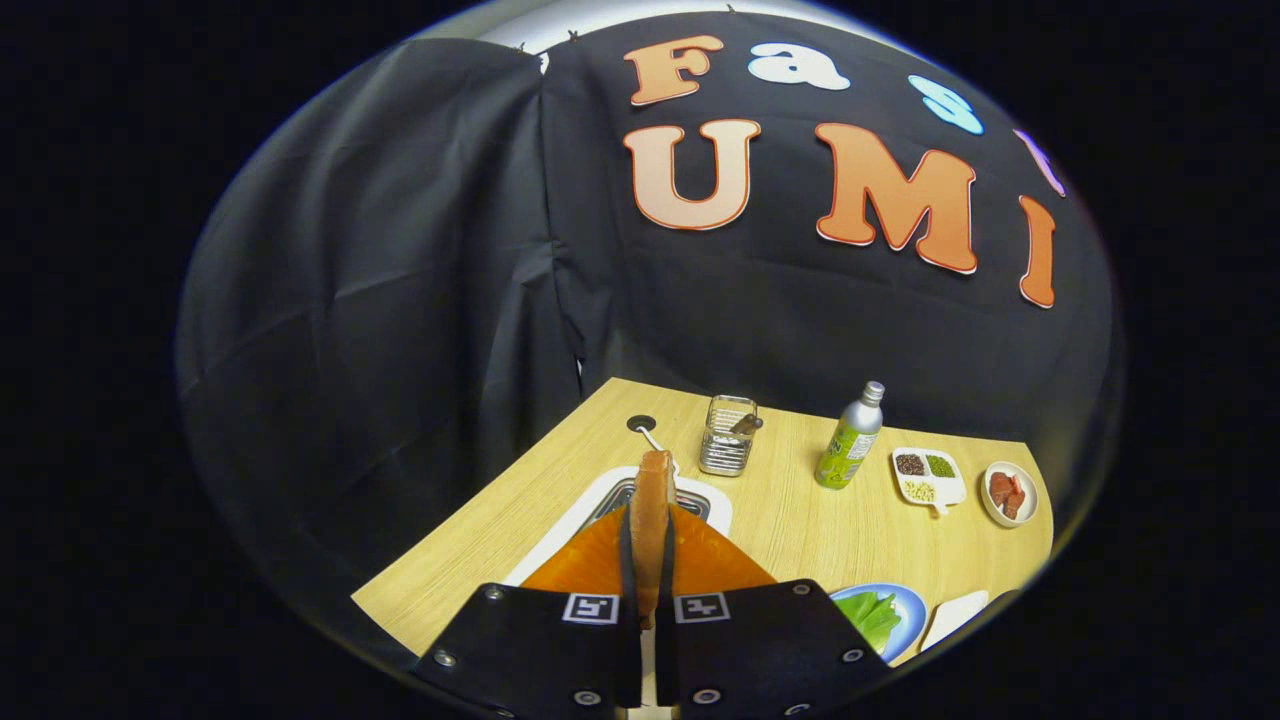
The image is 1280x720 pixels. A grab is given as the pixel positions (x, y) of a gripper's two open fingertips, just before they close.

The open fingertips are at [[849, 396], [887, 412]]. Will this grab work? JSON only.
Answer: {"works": true}

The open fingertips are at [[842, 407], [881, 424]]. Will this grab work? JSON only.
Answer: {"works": false, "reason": "misses"}

